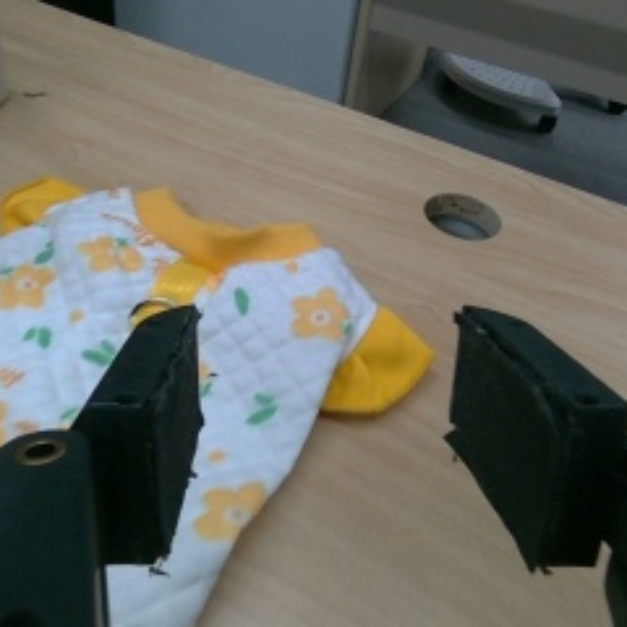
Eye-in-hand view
The estimated depth of the yellow cuff near 382,372 from the camera is 25 centimeters.
The real width of the yellow cuff near 382,372 is roughly 3 centimeters.
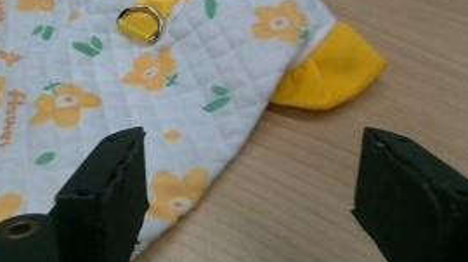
The estimated depth of the yellow cuff near 344,65 from the camera is 18 centimeters.
